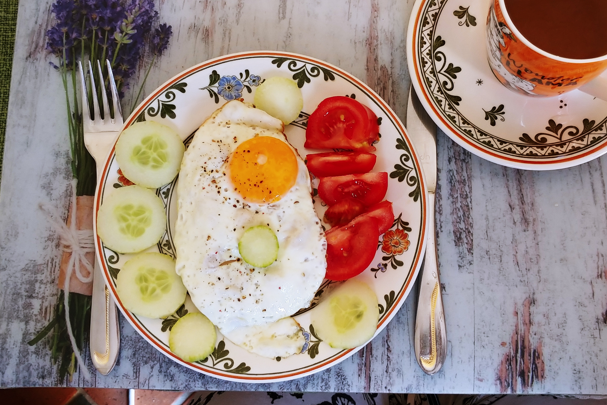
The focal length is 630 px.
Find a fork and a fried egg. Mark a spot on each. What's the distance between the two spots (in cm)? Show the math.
Fork: pixel (100, 151), depth ~ 40.6 cm
Fried egg: pixel (235, 203), depth ~ 37.0 cm
Offset across the image ~ 9.8 cm
Depth offset = 40.6 - 37.0 = 3.6 cm
Distance = sqrt(offset across the image**2 + depth offset**2) = sqrt(9.8**2 + 3.6**2) = 10.4 cm
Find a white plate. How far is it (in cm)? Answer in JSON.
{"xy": [316, 87], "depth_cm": 39.7}
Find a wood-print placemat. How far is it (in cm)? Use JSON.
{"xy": [495, 218], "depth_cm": 41.5}
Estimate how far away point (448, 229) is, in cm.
41.4
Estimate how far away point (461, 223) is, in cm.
41.4
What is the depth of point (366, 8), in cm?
43.8
